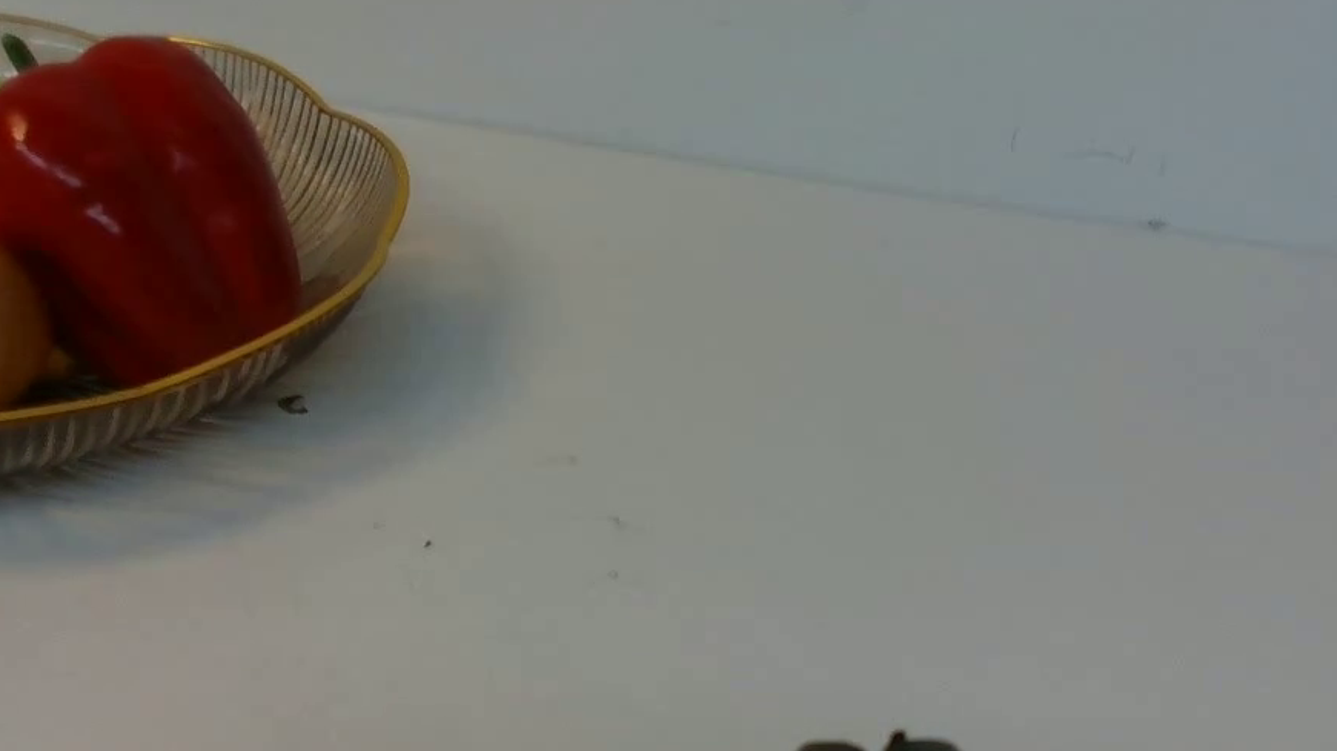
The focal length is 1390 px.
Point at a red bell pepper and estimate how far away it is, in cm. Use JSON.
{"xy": [97, 165], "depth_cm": 34.1}
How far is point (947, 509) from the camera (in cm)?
39.8
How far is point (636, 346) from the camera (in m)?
0.445
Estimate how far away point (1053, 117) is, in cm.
55.7
